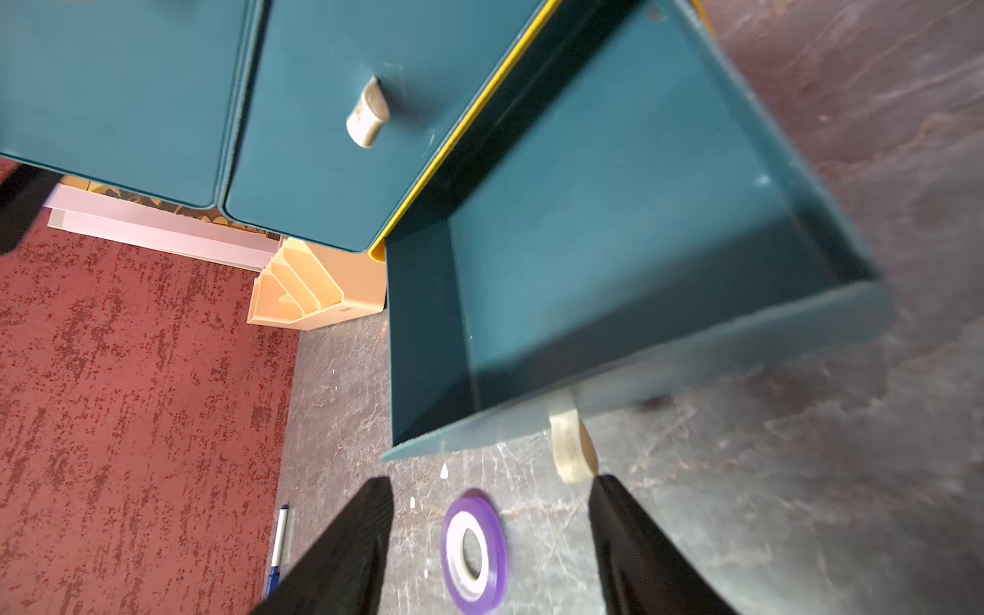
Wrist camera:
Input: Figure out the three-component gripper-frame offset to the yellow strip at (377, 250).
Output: Left by 0.071 metres / up by 0.016 metres / forward by 0.148 metres.
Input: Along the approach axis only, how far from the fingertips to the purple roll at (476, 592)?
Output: Approximately 0.041 metres.
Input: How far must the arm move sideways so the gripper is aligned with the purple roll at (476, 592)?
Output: Left by 0.006 metres.
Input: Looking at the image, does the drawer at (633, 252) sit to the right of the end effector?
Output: Yes.
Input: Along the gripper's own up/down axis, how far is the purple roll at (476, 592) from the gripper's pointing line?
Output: Down by 0.132 metres.
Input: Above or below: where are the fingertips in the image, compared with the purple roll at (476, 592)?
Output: Above.
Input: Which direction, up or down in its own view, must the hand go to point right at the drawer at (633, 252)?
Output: Up.
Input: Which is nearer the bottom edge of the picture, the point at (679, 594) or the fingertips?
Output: The point at (679, 594).
